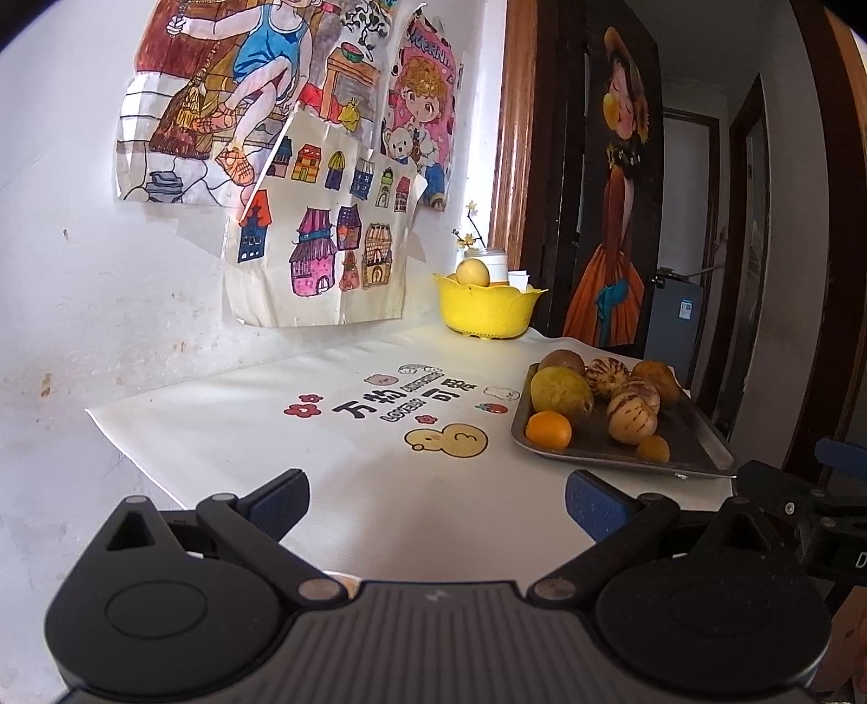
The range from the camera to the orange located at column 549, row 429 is 29.0 cm.
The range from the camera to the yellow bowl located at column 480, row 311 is 67.8 cm.
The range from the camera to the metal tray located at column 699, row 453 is 30.0 cm.
